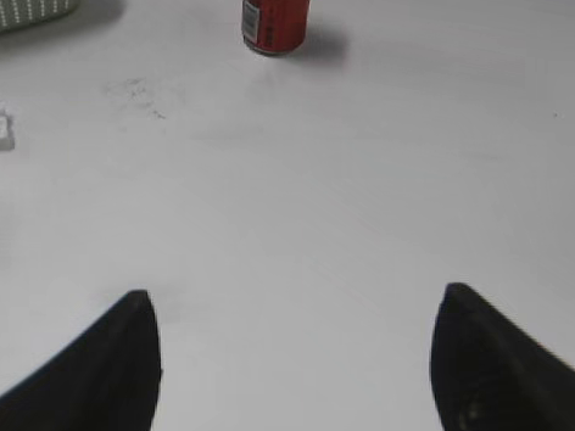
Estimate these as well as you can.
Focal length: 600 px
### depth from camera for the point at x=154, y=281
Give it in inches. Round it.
14

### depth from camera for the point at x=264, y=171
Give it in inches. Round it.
17

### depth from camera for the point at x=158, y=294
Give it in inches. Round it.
14

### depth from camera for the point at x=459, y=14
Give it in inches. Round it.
22

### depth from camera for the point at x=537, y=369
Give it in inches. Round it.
3

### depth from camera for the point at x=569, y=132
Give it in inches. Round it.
19

